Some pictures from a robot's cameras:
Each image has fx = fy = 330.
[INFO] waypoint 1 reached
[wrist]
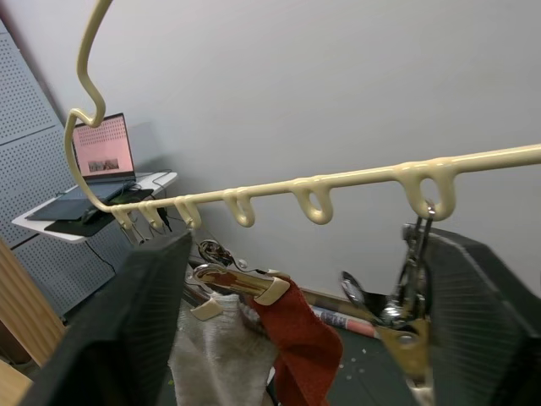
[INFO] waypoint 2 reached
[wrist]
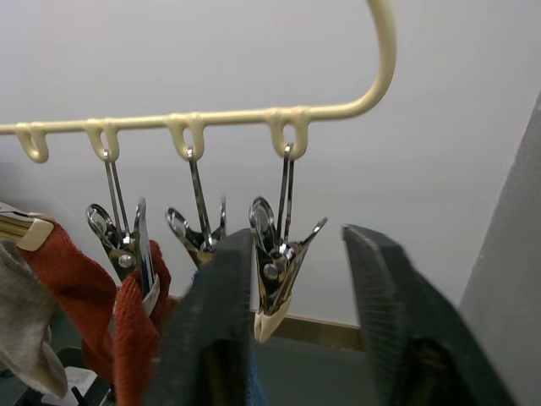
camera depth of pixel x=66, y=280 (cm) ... 22
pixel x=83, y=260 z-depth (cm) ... 22
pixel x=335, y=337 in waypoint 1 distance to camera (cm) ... 17
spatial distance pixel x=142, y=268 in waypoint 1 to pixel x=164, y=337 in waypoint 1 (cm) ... 2
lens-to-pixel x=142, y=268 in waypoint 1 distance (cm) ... 7
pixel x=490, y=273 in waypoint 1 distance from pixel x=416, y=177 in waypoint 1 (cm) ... 3
